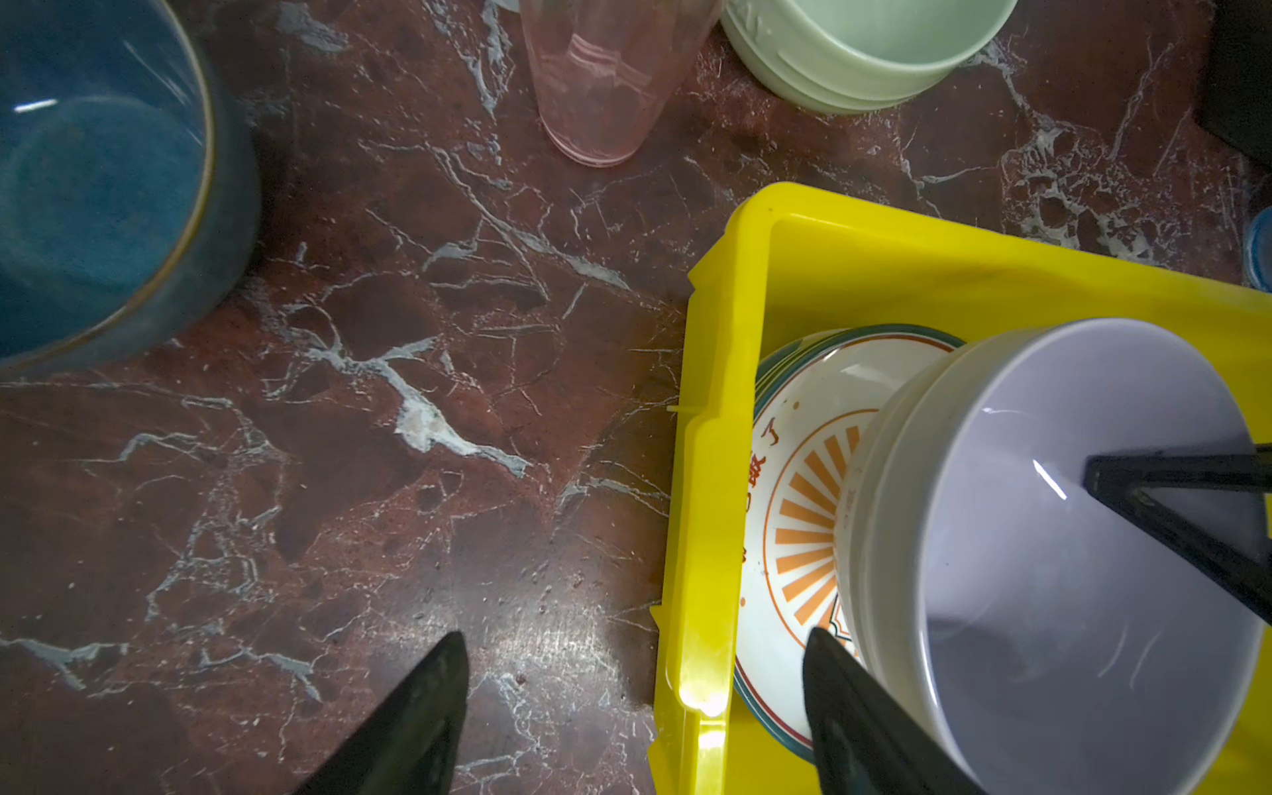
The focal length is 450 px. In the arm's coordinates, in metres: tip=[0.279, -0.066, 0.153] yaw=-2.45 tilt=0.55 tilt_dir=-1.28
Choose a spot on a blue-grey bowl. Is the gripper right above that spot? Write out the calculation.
Blue-grey bowl: pixel (130, 183)
Going straight down, the gripper lands at: (567, 512)
Offset right in the image ≈ -0.187 m
Offset up in the image ≈ 0.142 m
Image right, in the arm's axes = (cos(yaw), sin(yaw)) = (cos(-2.45), sin(-2.45)) = (-0.770, -0.638)
Image up, in the arm's axes = (-sin(yaw), cos(yaw)) = (0.638, -0.770)
Move = offset right × image right + offset up × image up = -0.187 × (-0.770, -0.638) + 0.142 × (0.638, -0.770) = (0.235, 0.010) m
New position = tip + move = (0.279, -0.066) + (0.235, 0.010) = (0.514, -0.056) m
Distance to move = √(0.235² + 0.010²) = 0.235 m
Lined up (within 0.02 m)? 0.235 ≥ 0.02, so no
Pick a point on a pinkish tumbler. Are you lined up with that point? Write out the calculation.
Pinkish tumbler: pixel (611, 51)
Going straight down, the gripper lands at: (567, 512)
Offset right in the image ≈ 0.006 m
Offset up in the image ≈ 0.162 m
Image right, in the arm's axes = (cos(yaw), sin(yaw)) = (cos(-2.45), sin(-2.45)) = (-0.770, -0.638)
Image up, in the arm's axes = (-sin(yaw), cos(yaw)) = (0.638, -0.770)
Move = offset right × image right + offset up × image up = 0.006 × (-0.770, -0.638) + 0.162 × (0.638, -0.770) = (0.099, -0.129) m
New position = tip + move = (0.279, -0.066) + (0.099, -0.129) = (0.378, -0.195) m
Distance to move = √(0.099² + (-0.129)²) = 0.163 m
Lined up (within 0.02 m)? 0.163 ≥ 0.02, so no
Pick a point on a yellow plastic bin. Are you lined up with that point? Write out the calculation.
Yellow plastic bin: pixel (819, 260)
Going straight down, the gripper lands at: (567, 512)
Offset right in the image ≈ 0.091 m
Offset up in the image ≈ 0.104 m
Image right, in the arm's axes = (cos(yaw), sin(yaw)) = (cos(-2.45), sin(-2.45)) = (-0.770, -0.638)
Image up, in the arm's axes = (-sin(yaw), cos(yaw)) = (0.638, -0.770)
Move = offset right × image right + offset up × image up = 0.091 × (-0.770, -0.638) + 0.104 × (0.638, -0.770) = (-0.004, -0.138) m
New position = tip + move = (0.279, -0.066) + (-0.004, -0.138) = (0.275, -0.204) m
Distance to move = √((-0.004)² + (-0.138)²) = 0.138 m
Lined up (within 0.02 m)? 0.138 ≥ 0.02, so no
